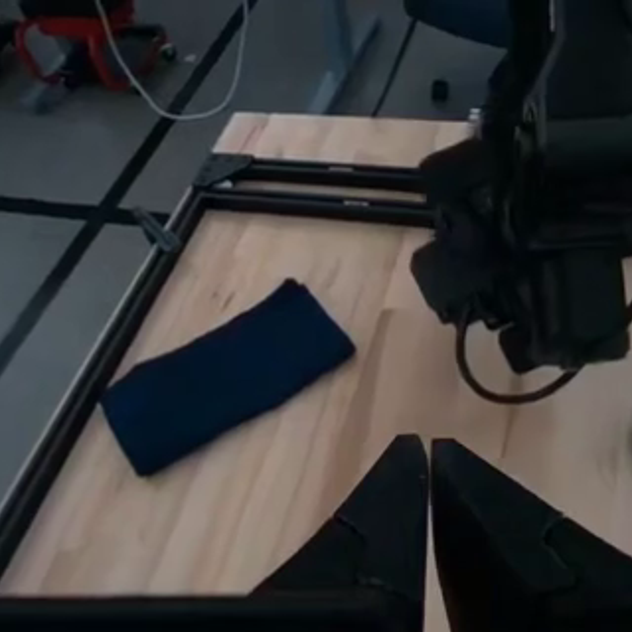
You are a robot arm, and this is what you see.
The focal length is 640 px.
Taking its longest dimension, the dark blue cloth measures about 223 millimetres.
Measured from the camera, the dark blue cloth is 601 millimetres away.
